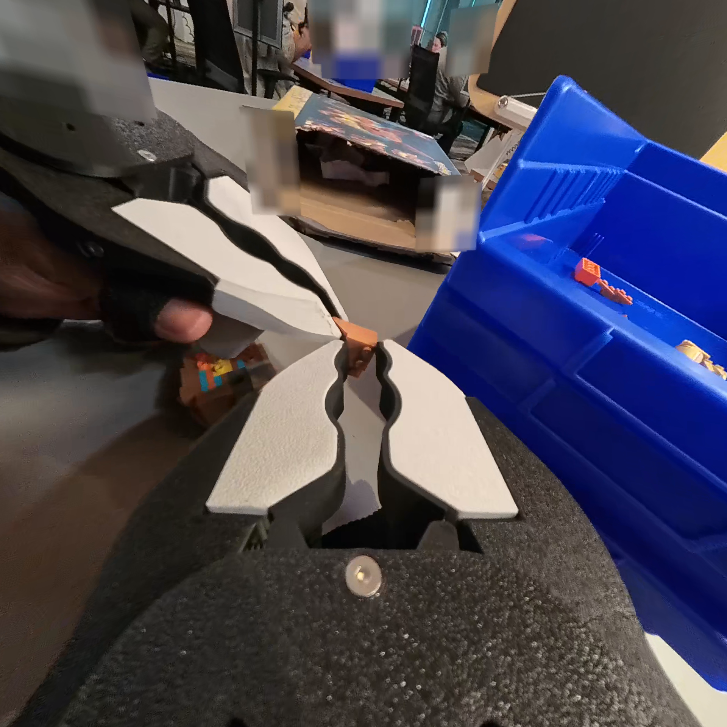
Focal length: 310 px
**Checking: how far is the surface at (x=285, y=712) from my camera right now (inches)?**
1.5

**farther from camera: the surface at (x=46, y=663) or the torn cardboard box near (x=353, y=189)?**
torn cardboard box near (x=353, y=189)

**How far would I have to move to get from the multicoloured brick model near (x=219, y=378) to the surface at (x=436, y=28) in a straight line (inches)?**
274.1

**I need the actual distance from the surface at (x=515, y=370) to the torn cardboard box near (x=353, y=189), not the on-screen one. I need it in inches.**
17.7

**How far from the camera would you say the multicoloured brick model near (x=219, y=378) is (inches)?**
6.3

